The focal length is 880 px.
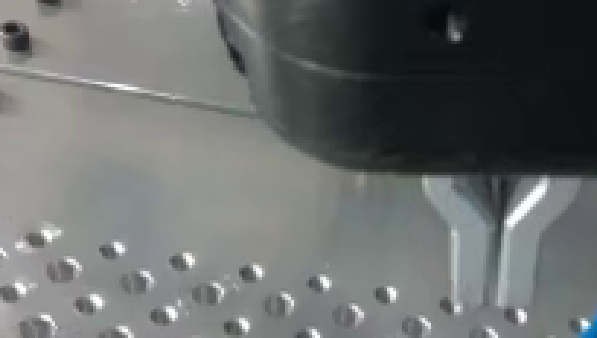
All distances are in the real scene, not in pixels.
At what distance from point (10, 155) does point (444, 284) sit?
13.9 cm

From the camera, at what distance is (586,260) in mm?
275

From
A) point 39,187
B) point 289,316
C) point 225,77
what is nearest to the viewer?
point 289,316

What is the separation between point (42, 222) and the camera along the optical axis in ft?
0.890

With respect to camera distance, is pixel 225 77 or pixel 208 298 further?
pixel 225 77

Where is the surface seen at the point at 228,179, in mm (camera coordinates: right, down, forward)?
(-22, 3, 290)

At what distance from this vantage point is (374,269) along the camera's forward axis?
0.267 meters

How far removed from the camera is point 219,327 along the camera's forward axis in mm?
248

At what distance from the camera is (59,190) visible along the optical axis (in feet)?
0.923

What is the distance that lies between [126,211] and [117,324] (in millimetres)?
42

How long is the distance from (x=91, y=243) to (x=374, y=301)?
3.28 inches

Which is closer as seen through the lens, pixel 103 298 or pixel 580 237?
pixel 103 298

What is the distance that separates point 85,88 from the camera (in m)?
0.317

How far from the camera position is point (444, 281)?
0.265 meters

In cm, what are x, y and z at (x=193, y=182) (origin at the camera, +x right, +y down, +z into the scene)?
(-3.3, 0.4, 28.8)

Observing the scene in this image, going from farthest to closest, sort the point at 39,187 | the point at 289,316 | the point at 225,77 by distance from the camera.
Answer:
1. the point at 225,77
2. the point at 39,187
3. the point at 289,316

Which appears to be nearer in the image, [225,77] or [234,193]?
[234,193]

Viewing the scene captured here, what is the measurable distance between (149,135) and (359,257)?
0.272 ft

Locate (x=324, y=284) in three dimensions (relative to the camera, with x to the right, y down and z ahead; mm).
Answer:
(8, 34, 264)

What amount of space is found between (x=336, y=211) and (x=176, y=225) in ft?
0.162

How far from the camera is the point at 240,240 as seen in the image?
27.2 cm

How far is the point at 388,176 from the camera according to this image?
296mm

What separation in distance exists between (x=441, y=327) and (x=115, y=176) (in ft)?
0.368
